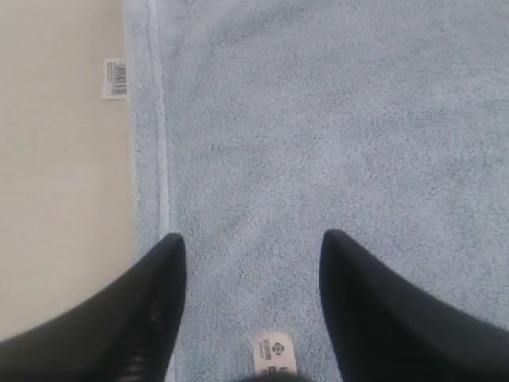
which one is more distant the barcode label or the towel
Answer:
The barcode label
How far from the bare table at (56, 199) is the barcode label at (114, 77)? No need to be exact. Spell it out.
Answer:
Nine centimetres
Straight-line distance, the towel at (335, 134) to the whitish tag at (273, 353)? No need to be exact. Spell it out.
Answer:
Twelve centimetres
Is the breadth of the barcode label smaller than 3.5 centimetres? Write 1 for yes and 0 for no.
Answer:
1
